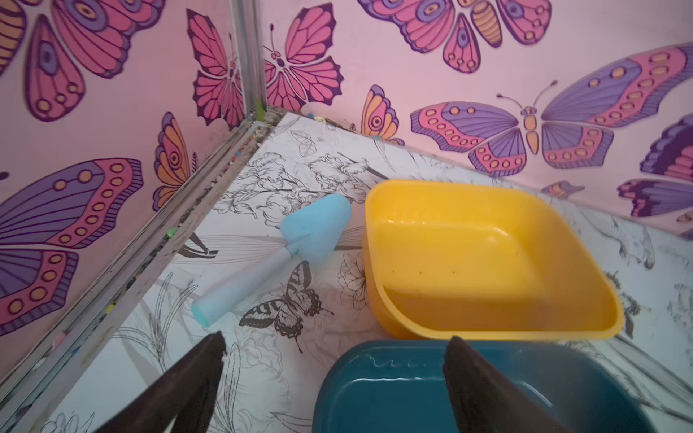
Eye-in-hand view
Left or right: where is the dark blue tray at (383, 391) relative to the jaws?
right

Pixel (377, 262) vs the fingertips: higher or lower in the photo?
higher

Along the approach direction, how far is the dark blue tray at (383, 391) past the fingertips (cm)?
6.1 cm

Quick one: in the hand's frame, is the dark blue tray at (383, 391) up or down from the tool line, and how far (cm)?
13.8 cm down

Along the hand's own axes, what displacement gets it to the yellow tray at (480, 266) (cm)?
17.9 cm right, then 10.4 cm down, then 17.8 cm forward

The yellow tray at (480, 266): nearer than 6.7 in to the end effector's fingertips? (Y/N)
N

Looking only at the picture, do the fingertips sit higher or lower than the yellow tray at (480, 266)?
lower

